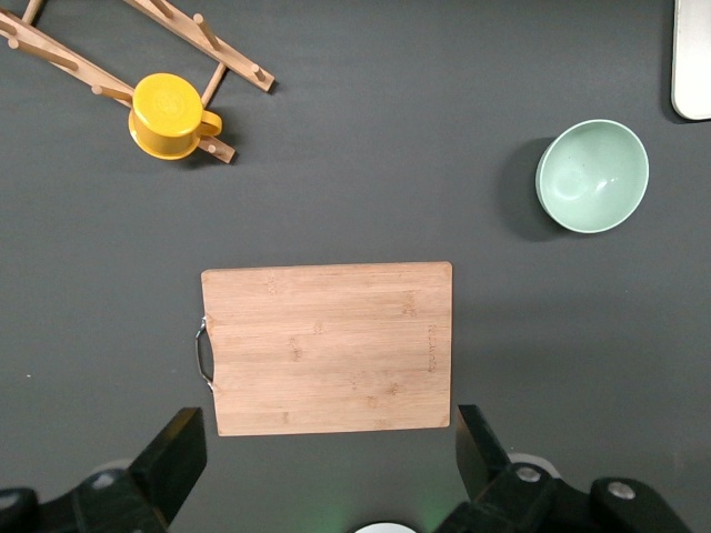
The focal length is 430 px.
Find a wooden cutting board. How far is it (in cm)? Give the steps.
Pixel: (339, 347)
Opposite edges: (213, 353), (450, 344)
Size in the image = √((450 − 213)² + (353 − 344)²) = 237 px
Real size ≈ 32.3 cm
Distance = focal length × real size ÷ size in the image = 430 × 32.3 ÷ 237 = 58.6 cm
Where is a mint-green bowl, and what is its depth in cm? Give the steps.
Pixel: (593, 171)
Opposite edges: (556, 139), (630, 213)
Size in the image = √((630 − 556)² + (213 − 139)²) = 105 px
Real size ≈ 13.1 cm
Distance = focal length × real size ÷ size in the image = 430 × 13.1 ÷ 105 = 53.6 cm
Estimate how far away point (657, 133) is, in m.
0.561
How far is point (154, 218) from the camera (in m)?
0.560
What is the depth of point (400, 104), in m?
0.544
